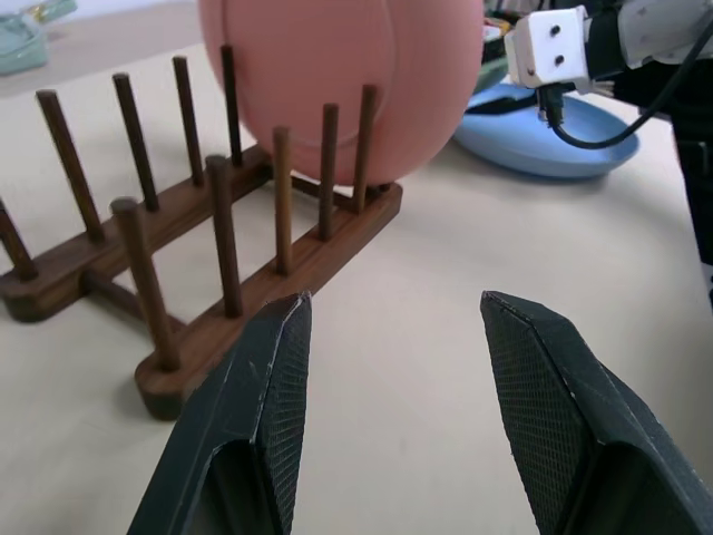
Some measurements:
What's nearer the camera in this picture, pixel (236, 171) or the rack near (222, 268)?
That would be the rack near (222, 268).
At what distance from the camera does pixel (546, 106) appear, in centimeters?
I'd say 33.9 cm.
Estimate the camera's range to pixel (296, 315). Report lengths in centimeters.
It's about 9.0 cm away.
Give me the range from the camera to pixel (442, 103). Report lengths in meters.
Estimated at 0.225 m.
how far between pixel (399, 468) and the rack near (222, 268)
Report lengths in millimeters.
roughly 105 mm
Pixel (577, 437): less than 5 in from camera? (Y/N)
Y
